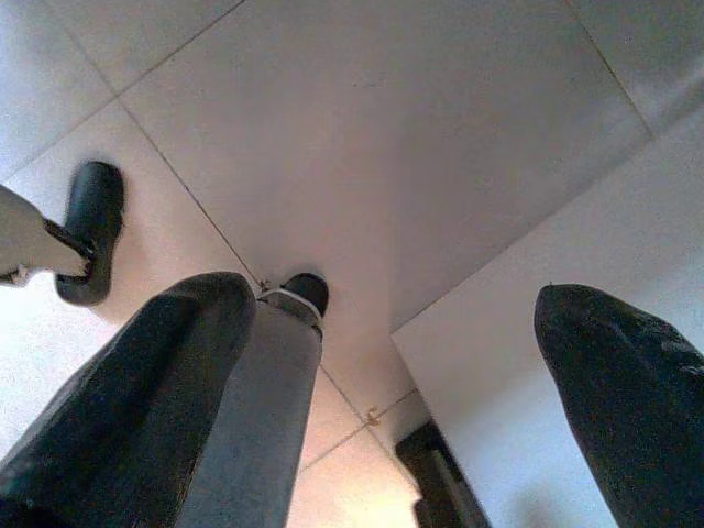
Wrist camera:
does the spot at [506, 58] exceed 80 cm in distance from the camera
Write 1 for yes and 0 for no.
0
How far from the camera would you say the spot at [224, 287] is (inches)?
3.5
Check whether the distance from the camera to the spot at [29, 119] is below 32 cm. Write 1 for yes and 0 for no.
0
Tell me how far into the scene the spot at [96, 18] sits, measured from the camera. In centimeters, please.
54.9
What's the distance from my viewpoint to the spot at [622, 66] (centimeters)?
58.3
